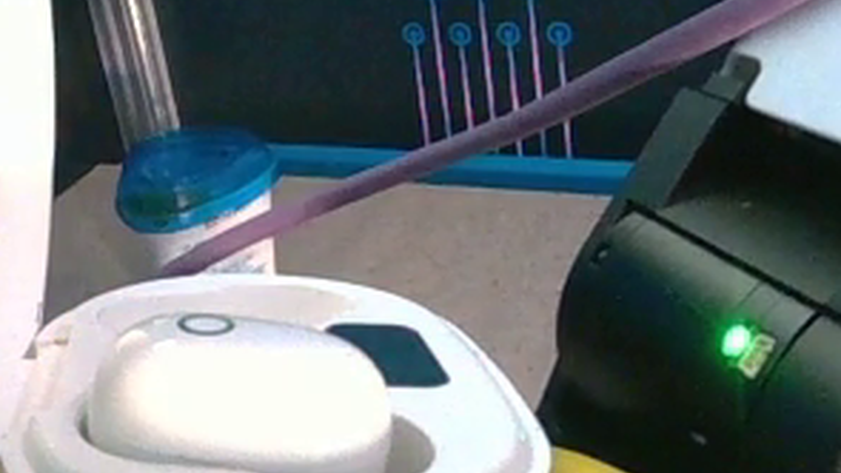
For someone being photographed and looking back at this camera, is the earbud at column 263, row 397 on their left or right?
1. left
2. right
2
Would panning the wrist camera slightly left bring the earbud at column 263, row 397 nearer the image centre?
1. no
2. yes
2
